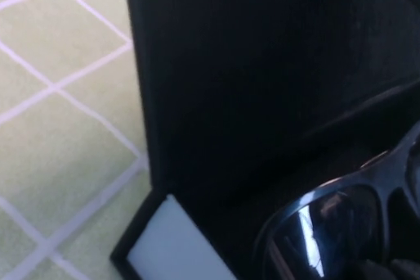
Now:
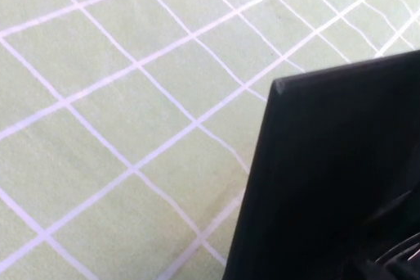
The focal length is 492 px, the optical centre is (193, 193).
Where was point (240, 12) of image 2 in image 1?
out of view
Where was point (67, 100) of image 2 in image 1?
out of view
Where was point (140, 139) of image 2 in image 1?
[64, 57]
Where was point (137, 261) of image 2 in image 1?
[61, 184]
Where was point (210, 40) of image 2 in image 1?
out of view
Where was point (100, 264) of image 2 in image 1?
[12, 188]
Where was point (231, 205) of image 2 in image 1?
hidden
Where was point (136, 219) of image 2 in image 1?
[58, 139]
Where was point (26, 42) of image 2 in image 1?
out of view
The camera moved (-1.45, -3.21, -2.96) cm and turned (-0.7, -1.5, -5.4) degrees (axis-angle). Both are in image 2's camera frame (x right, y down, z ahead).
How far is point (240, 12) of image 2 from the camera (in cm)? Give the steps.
Match in image 1: out of view, so can't triangulate
Depth by eye: about 29.4 cm
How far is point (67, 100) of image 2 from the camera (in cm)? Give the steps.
Match in image 1: out of view, so can't triangulate
Depth by eye: about 20.1 cm
